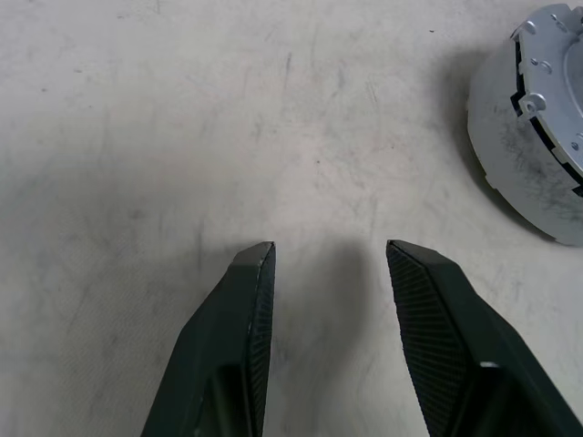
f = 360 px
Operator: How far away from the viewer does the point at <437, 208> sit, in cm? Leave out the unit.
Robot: 13.2
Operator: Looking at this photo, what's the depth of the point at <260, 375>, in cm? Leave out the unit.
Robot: 7.5
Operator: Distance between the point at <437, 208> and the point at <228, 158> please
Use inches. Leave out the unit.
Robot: 3.1
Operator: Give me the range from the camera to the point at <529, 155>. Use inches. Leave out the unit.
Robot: 4.7
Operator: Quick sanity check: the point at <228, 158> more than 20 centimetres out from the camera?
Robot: no
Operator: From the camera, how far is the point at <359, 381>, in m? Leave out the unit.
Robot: 0.101
